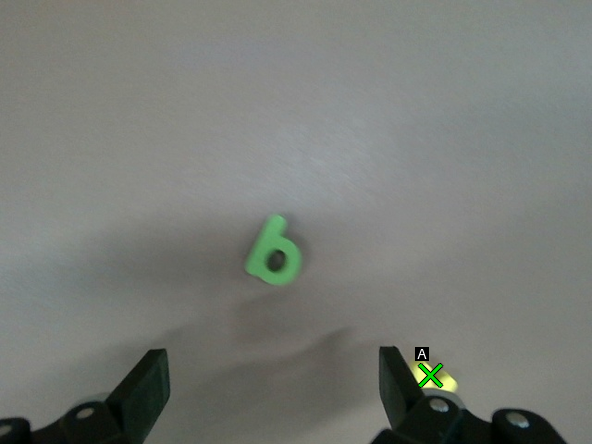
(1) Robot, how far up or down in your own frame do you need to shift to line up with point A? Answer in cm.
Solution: Point A is 2.2 centimetres down.
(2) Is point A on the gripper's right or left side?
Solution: I'm going with right.
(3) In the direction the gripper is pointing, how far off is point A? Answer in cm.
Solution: Roughly 1.8 centimetres.
